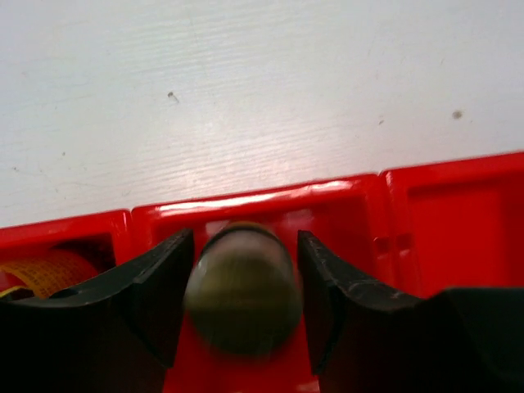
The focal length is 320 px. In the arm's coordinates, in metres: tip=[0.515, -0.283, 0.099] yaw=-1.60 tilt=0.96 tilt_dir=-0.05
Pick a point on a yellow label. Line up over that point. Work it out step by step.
Yellow label: pixel (42, 274)
Where the gripper would land: (244, 235)
Gap right in the picture ≈ -0.091 m
Gap up in the picture ≈ -0.018 m
Picture right, in the arm's axes = (cos(yaw), sin(yaw)) = (cos(-1.60), sin(-1.60)) = (-0.029, -1.000)
Picture up, in the arm's axes = (-sin(yaw), cos(yaw)) = (1.000, -0.029)
Move = gap right × picture right + gap up × picture up = -0.091 × (-0.029, -1.000) + (-0.018) × (1.000, -0.029) = (-0.015, 0.092) m
Target = tip + move = (0.515, -0.283) + (-0.015, 0.092) = (0.500, -0.191) m
Length of the move = √((-0.015)² + 0.092²) = 0.093 m
Lined up already (within 0.02 m)? 0.093 ≥ 0.02, so no
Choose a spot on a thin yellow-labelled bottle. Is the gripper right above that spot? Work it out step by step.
Thin yellow-labelled bottle: pixel (243, 296)
Where the gripper would land: (244, 235)
Gap right in the picture ≈ 0.001 m
Gap up in the picture ≈ -0.014 m
Picture right, in the arm's axes = (cos(yaw), sin(yaw)) = (cos(-1.60), sin(-1.60)) = (-0.029, -1.000)
Picture up, in the arm's axes = (-sin(yaw), cos(yaw)) = (1.000, -0.029)
Move = gap right × picture right + gap up × picture up = 0.001 × (-0.029, -1.000) + (-0.014) × (1.000, -0.029) = (-0.014, -0.001) m
Target = tip + move = (0.515, -0.283) + (-0.014, -0.001) = (0.501, -0.284) m
Length of the move = √((-0.014)² + (-0.001)²) = 0.014 m
Lined up (within 0.02 m)? 0.014 < 0.02, so yes
